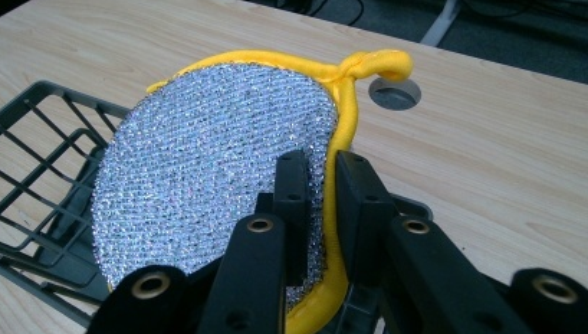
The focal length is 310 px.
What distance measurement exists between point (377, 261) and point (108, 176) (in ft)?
0.31

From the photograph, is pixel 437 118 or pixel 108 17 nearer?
pixel 437 118

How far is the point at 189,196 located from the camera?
102 mm

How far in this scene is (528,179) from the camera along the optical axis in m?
0.24

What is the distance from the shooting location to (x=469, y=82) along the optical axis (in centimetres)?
30.4

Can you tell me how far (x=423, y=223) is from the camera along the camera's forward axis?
70 mm

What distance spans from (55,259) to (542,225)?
340mm

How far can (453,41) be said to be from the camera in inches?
52.85

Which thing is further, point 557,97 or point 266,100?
point 557,97

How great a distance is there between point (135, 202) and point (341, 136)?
72 millimetres

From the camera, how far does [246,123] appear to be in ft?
0.34

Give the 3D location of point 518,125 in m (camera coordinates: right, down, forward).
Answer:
(0.195, -0.036, 0.270)

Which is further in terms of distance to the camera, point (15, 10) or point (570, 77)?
point (570, 77)

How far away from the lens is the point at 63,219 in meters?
0.21

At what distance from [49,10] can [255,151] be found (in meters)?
0.53

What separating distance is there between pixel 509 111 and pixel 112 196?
1.034 feet

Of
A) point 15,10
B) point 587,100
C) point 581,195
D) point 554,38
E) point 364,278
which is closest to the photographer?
point 364,278

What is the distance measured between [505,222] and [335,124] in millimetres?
191

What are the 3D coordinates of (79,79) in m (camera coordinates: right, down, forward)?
(-0.241, -0.098, 0.349)

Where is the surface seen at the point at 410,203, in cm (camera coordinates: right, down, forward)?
(4.1, 1.3, 11.0)

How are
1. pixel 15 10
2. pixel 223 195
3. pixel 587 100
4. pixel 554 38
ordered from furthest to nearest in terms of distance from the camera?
pixel 554 38 > pixel 15 10 > pixel 587 100 > pixel 223 195

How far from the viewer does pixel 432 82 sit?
1.007 feet

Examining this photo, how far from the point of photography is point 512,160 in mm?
251
